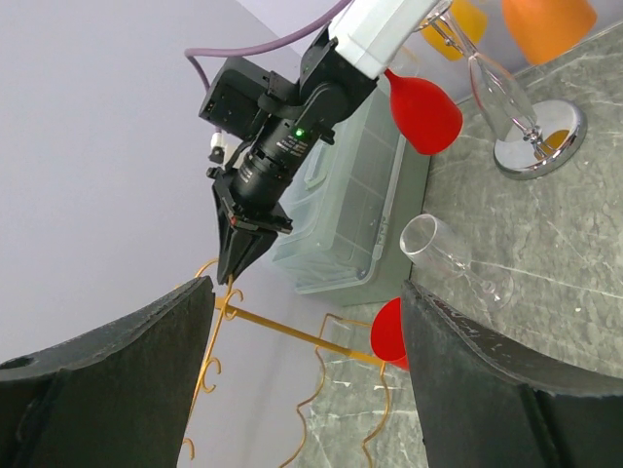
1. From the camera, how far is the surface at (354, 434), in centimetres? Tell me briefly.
Close to 69.0 cm.
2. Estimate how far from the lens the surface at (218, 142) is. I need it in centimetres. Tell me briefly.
It's roughly 54.4 cm from the lens.
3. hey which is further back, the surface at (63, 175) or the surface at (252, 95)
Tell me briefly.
The surface at (63, 175) is more distant.
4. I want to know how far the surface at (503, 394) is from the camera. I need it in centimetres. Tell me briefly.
6.4 cm or so.
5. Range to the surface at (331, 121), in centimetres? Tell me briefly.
41.6 cm.
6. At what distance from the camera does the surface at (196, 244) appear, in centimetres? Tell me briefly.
I'd estimate 75.0 cm.
